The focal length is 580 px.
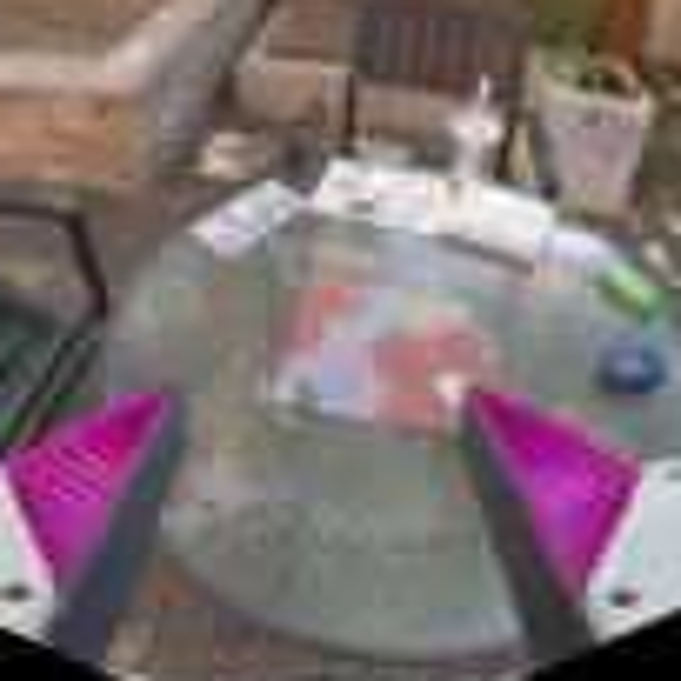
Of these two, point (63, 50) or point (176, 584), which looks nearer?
point (176, 584)

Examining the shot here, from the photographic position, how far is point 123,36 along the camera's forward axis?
114.77 inches

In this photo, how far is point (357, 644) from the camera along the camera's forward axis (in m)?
0.477

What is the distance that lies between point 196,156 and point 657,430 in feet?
6.733

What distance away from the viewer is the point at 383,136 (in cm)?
243.3

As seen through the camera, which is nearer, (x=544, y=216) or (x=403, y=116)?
(x=544, y=216)

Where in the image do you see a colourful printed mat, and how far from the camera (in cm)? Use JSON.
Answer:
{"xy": [390, 357], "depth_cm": 70.7}

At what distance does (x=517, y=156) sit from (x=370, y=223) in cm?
161.8

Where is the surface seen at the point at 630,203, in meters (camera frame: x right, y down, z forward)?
(1.230, -0.507, 2.203)

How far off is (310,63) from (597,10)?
2108 millimetres

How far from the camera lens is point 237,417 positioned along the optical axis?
638 mm

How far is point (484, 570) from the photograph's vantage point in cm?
53.4

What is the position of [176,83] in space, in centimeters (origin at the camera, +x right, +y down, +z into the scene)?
(-65.8, -99.6, 209.5)

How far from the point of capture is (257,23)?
2936mm

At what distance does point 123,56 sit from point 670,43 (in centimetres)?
322.4

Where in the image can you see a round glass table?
(243, 537)

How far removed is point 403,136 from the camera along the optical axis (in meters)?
2.438

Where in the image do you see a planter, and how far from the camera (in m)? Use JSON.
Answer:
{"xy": [590, 123], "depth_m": 1.837}

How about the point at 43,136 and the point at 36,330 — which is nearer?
the point at 36,330

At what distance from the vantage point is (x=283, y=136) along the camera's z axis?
7.794ft
